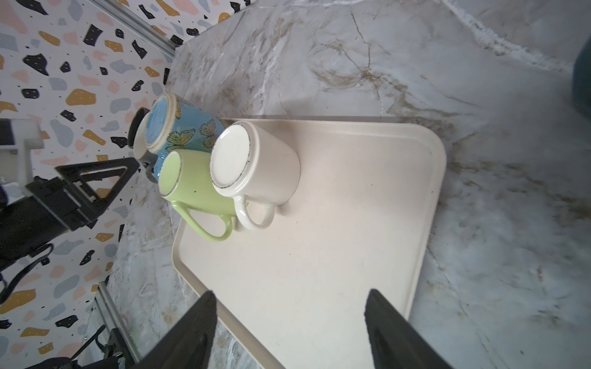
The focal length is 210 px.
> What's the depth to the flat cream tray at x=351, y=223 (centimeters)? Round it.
21 cm.
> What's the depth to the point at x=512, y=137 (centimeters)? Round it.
16 cm.
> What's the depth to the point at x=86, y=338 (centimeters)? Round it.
59 cm.
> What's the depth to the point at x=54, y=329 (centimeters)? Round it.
57 cm.
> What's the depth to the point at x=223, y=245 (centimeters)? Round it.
33 cm.
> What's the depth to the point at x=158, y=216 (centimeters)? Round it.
49 cm.
